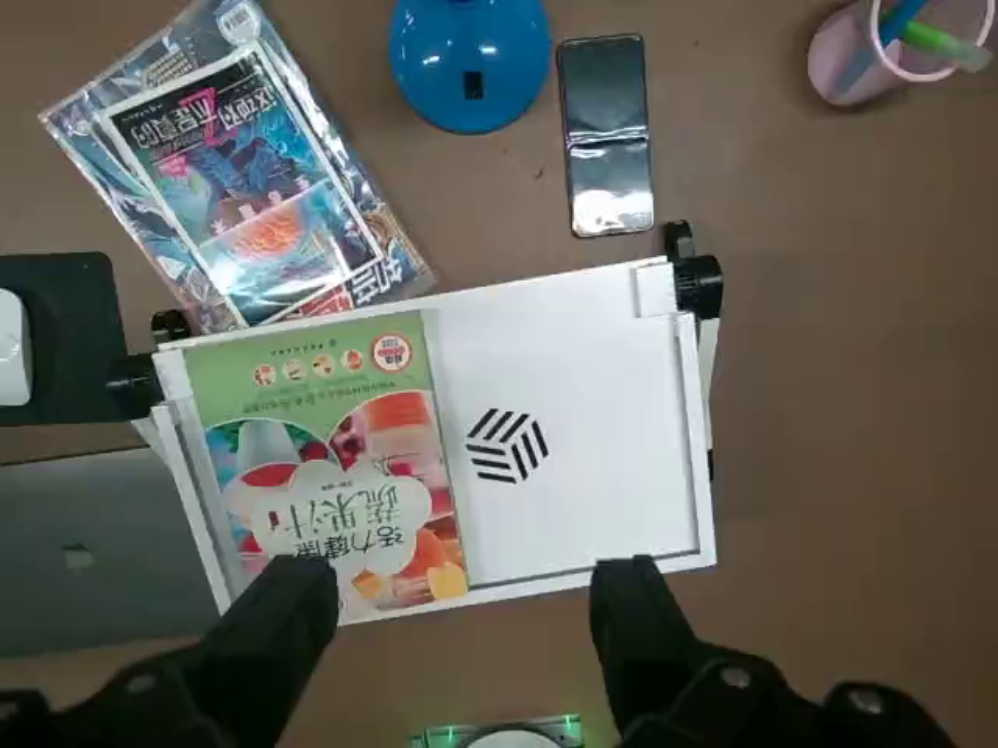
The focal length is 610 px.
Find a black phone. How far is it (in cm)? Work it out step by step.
Location: (601, 70)
Endpoints: (599, 38), (615, 232)
Span in the image = √((615 − 599)² + (232 − 38)²) = 195 px
Real span ≈ 16.6 cm
Distance = focal length × real span / span in the image = 610 × 16.6 / 195 = 51.9 cm
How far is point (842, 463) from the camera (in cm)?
61.9
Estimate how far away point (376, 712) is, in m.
0.678
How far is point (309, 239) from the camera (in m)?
0.538
